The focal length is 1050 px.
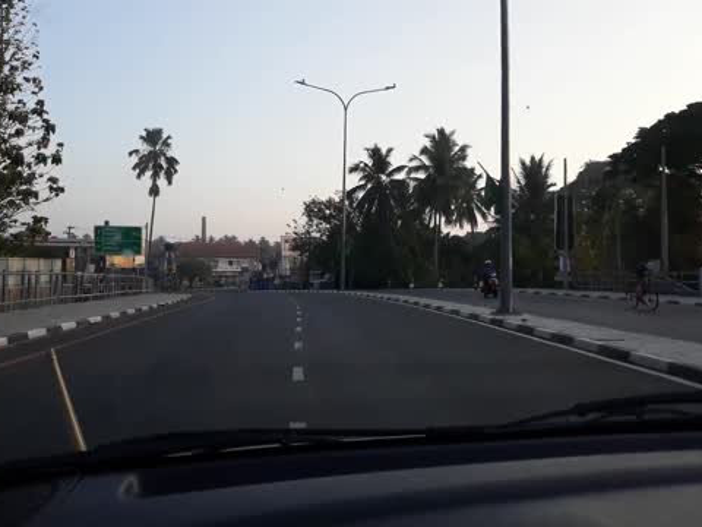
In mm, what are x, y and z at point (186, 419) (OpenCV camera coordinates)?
(-1420, 1345, 8981)

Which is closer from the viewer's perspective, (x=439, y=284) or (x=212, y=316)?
(x=212, y=316)

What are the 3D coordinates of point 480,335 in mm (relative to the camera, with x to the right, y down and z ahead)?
(2462, 1379, 20038)

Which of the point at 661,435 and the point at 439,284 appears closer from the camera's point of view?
the point at 661,435

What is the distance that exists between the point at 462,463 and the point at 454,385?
8481mm

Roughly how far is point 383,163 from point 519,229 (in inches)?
465

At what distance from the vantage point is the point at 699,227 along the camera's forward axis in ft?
179

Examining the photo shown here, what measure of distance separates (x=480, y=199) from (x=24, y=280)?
53310 mm

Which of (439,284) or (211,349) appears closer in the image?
(211,349)

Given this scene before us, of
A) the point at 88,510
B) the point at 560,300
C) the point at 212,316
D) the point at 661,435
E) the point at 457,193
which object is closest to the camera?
the point at 88,510

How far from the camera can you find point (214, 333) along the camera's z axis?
21.0 m

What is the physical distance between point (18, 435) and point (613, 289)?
158 ft

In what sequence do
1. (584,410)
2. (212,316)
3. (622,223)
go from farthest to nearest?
(622,223), (212,316), (584,410)

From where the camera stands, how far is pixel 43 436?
315 inches

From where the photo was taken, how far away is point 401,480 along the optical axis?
279 cm

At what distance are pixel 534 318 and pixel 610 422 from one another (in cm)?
2162

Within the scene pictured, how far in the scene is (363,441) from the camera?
3.57m

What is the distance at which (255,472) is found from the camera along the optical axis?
2.99 m

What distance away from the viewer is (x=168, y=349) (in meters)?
16.9

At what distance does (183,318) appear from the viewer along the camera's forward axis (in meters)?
28.1

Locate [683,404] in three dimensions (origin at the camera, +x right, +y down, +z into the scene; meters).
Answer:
(1.41, 0.60, 4.49)

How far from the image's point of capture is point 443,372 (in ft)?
42.3

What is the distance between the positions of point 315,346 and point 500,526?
14.9 meters
